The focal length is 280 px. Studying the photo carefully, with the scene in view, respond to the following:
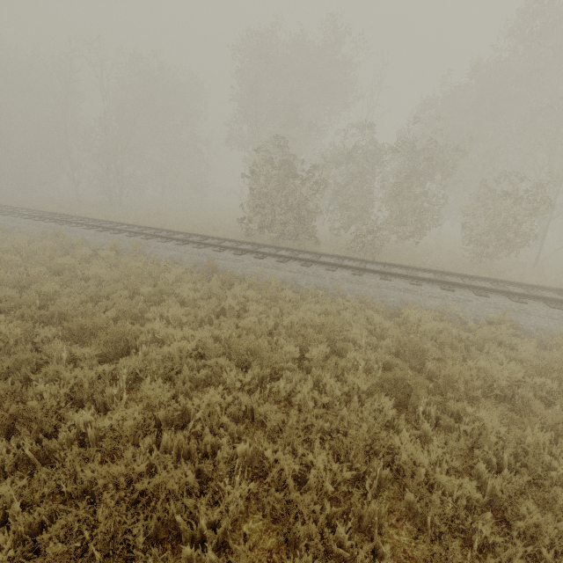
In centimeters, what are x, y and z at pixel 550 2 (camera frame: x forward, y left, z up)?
(1570, -1498, 1557)

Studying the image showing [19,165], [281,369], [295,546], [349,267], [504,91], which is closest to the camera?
[295,546]

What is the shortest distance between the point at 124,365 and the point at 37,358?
174 cm

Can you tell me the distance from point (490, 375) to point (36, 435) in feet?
24.1

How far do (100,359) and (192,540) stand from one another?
12.2 feet

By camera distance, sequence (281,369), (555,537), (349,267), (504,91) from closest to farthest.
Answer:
(555,537) → (281,369) → (349,267) → (504,91)

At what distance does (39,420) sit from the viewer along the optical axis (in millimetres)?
3754

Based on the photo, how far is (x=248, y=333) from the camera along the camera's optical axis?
652 centimetres

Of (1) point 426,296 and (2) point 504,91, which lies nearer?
(1) point 426,296

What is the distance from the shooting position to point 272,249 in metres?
13.2

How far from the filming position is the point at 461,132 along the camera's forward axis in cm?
1997

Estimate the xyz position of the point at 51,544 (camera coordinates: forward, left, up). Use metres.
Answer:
(2.21, 1.81, -2.07)

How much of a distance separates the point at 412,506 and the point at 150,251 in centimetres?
1193

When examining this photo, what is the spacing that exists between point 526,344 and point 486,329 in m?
0.90

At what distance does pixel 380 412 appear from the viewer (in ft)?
15.8

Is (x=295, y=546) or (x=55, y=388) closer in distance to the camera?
(x=295, y=546)

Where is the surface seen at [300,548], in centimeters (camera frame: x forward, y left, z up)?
(270, -18, -256)

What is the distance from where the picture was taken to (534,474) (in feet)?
12.1

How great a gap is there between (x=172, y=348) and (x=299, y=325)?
2.97 meters

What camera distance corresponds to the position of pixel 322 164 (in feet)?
48.1

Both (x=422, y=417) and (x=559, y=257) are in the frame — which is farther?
(x=559, y=257)

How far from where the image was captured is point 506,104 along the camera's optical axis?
18672 mm

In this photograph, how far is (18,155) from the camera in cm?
3178
